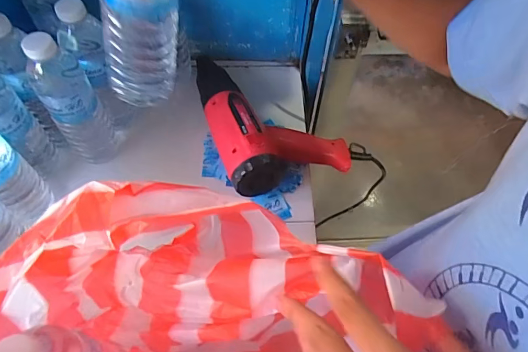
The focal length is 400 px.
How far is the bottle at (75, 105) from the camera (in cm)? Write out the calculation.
Opposite edges: (30, 33), (106, 160)
Physical size ≈ 19.2 cm
Apparent size = √((106 − 30)² + (160 − 33)²) = 148 px
Depth = focal length × physical size ÷ apparent size = 400 × 19.2 ÷ 148 = 51.9 cm
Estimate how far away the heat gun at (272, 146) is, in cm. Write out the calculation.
Opposite edges: (196, 72), (350, 168)
Physical size ≈ 27.9 cm
Apparent size = √((350 − 196)² + (168 − 72)²) = 181 px
Depth = focal length × physical size ÷ apparent size = 400 × 27.9 ÷ 181 = 61.7 cm
